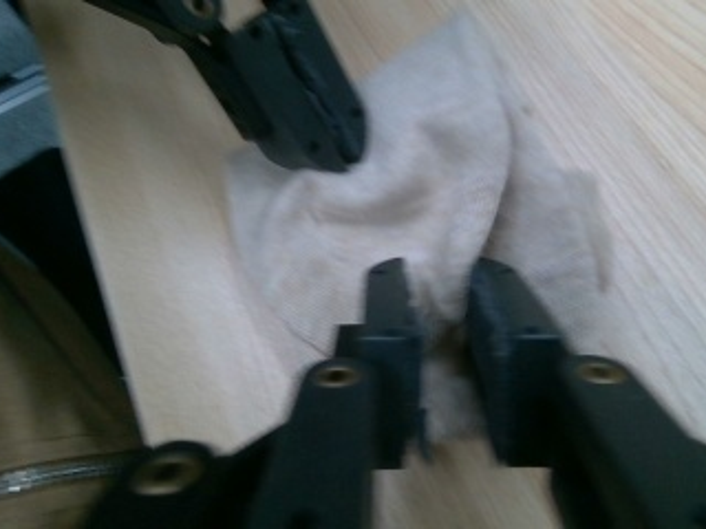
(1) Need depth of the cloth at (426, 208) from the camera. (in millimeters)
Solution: 102 mm or so.
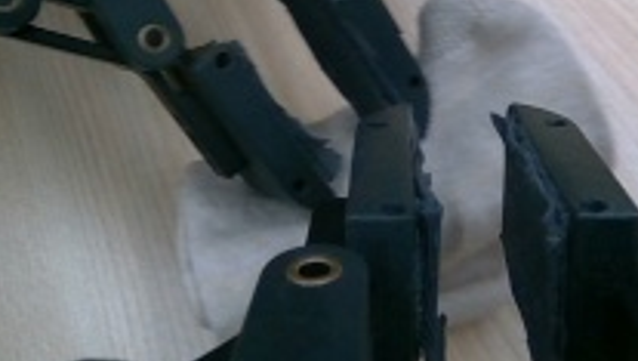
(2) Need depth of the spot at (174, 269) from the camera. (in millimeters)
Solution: 169 mm or so.
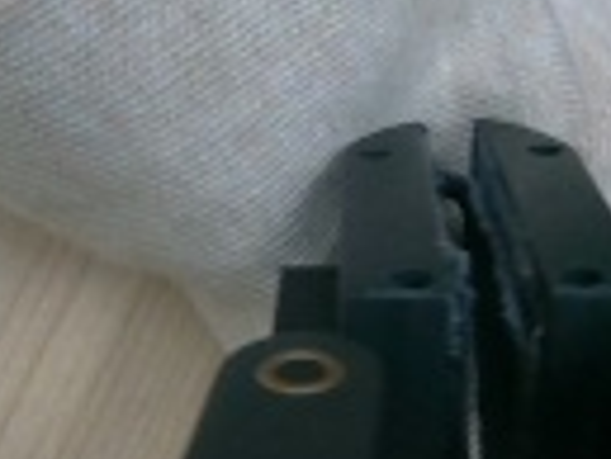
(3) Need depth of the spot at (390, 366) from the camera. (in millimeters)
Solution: 76 mm or so.
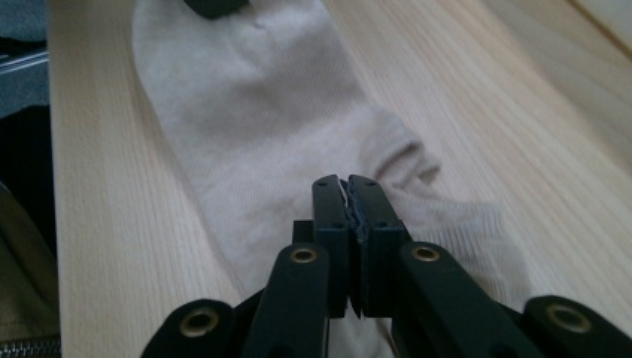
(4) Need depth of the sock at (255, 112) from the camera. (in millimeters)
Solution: 128 mm or so.
